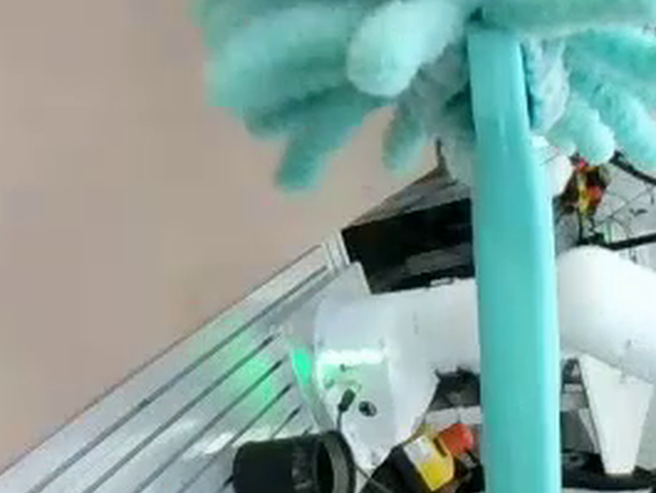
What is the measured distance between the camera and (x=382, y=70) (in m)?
0.110

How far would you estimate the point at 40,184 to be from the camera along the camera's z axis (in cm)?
54.5

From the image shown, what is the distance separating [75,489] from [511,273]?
2.186 feet

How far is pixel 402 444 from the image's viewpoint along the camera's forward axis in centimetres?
112.2

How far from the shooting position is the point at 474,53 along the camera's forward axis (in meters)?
0.115

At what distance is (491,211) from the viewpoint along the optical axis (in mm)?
107

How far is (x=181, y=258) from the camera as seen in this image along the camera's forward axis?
0.660 metres

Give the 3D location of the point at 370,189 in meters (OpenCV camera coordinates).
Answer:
(0.045, -0.062, 0.974)

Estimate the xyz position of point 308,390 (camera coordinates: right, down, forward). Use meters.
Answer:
(-0.024, 0.165, 1.030)

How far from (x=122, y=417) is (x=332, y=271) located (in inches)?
17.05

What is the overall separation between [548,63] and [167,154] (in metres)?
0.571

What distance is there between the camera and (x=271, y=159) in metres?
0.799

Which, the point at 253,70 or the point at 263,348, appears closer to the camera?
the point at 253,70

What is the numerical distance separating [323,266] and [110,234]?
55.1 cm

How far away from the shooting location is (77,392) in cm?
53.7

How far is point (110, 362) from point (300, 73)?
47.4 centimetres

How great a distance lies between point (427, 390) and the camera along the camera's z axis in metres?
1.053

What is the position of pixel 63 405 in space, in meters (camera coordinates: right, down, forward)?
(-0.163, 0.092, 0.526)

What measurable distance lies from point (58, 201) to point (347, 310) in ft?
1.802
